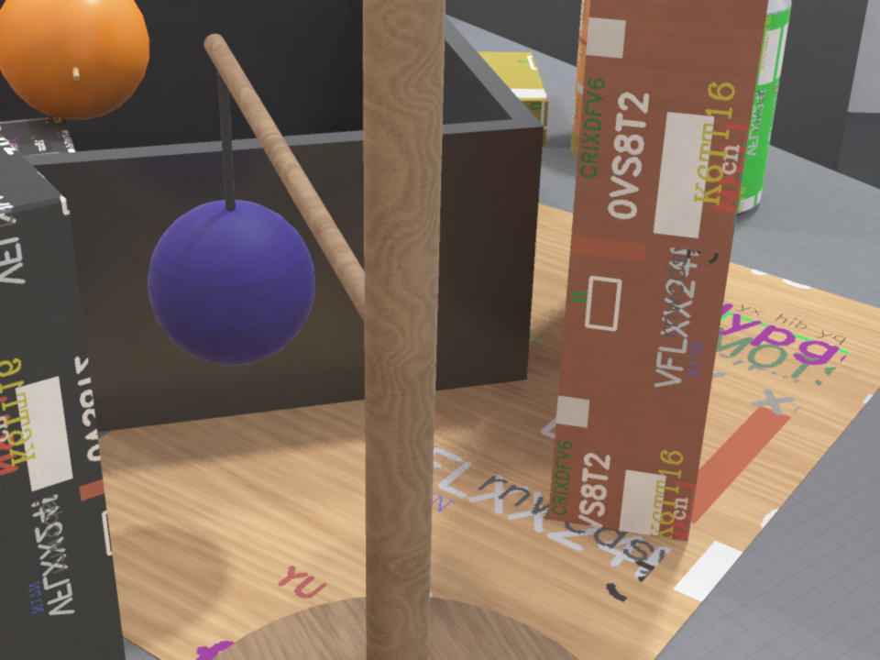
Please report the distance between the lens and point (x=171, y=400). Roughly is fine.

551 millimetres

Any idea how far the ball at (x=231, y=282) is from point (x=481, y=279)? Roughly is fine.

158 millimetres

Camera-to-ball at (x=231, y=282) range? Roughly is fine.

428 millimetres

